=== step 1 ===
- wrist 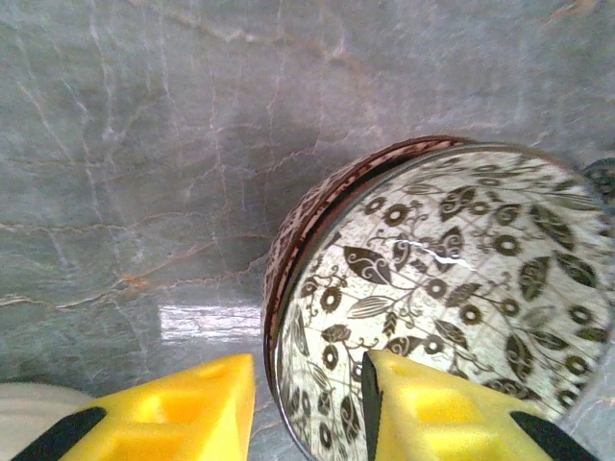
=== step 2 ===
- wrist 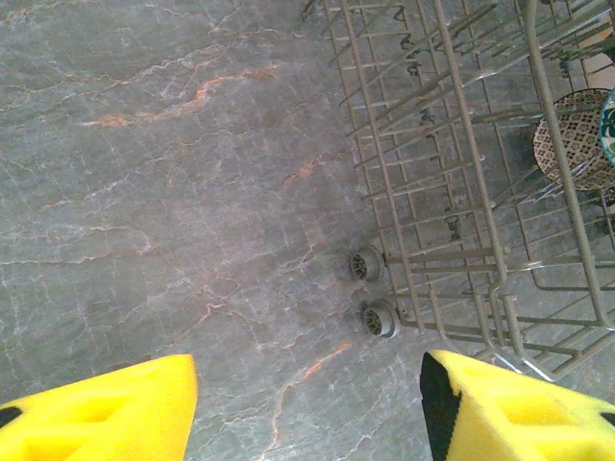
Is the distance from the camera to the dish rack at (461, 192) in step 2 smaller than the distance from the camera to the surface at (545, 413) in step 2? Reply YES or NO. NO
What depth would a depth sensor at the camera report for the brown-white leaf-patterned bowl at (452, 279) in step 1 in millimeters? 160 millimeters
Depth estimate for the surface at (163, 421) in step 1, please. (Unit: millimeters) 73 millimeters
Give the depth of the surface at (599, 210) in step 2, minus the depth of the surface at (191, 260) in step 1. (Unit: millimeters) 433 millimeters
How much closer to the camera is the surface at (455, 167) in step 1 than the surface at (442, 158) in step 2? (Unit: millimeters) 296 millimeters
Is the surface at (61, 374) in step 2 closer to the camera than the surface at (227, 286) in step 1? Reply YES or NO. NO
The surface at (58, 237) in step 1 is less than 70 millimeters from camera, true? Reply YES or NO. NO
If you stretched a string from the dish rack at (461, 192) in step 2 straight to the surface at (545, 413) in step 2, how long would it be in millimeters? 420 millimeters
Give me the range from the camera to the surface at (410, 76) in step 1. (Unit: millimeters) 172 millimeters
